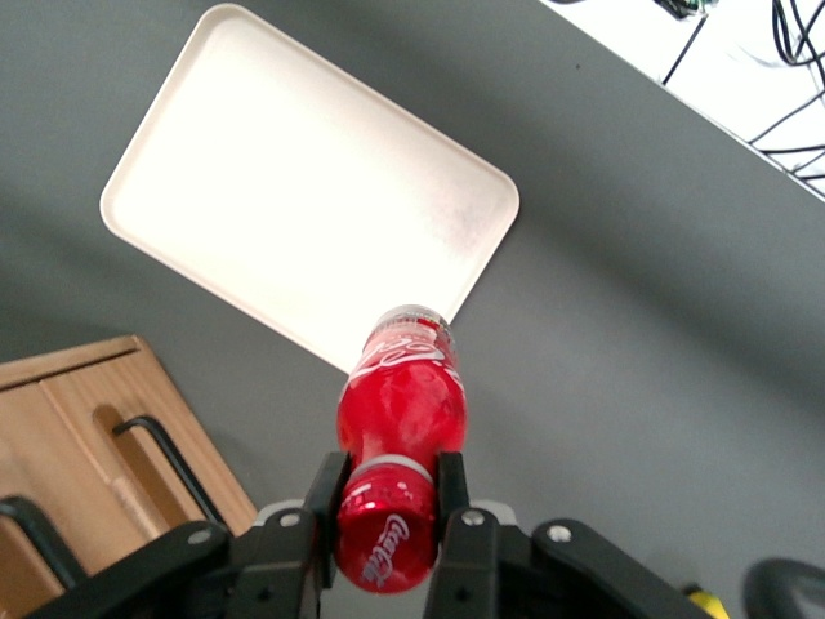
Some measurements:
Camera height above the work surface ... 54.0 centimeters
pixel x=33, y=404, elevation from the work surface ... 17.6 centimeters
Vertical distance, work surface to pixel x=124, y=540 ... 18.5 centimeters
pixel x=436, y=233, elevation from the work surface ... 0.0 centimeters
